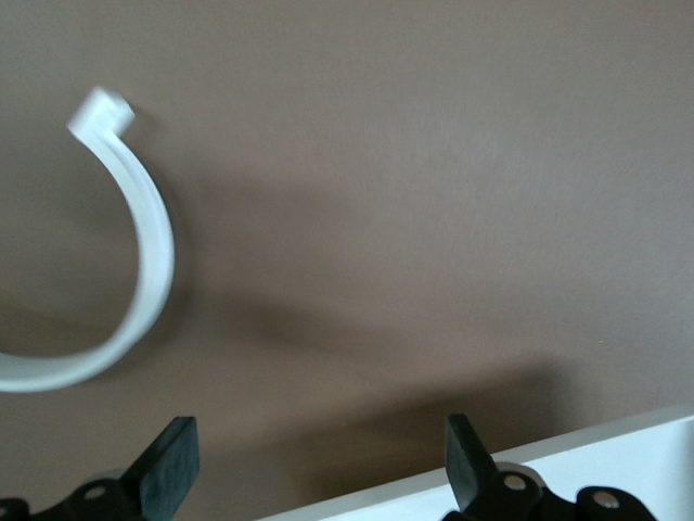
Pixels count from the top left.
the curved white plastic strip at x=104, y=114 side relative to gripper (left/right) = Left
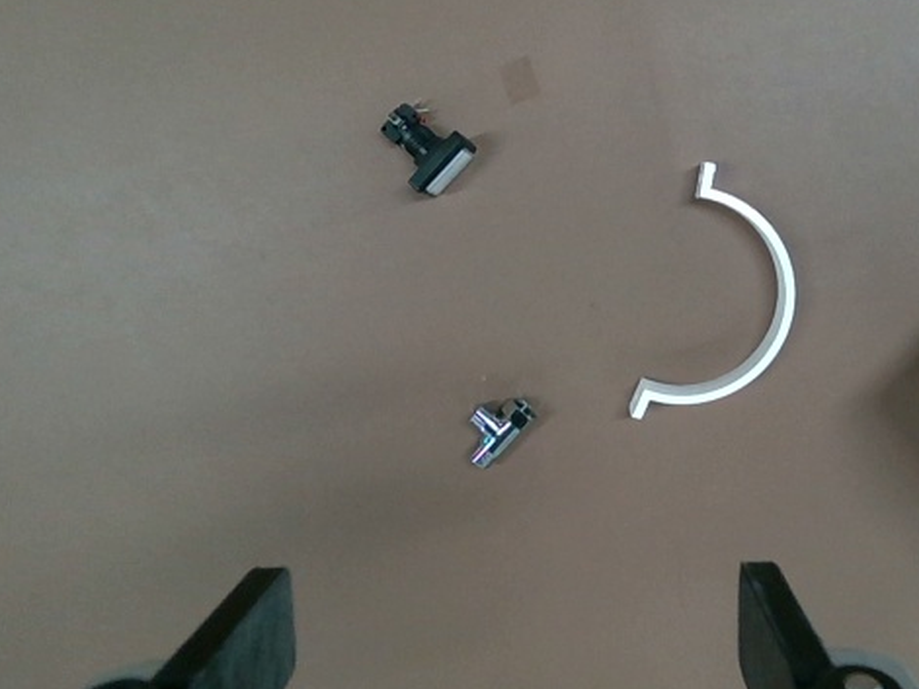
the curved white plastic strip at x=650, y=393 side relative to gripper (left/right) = Right
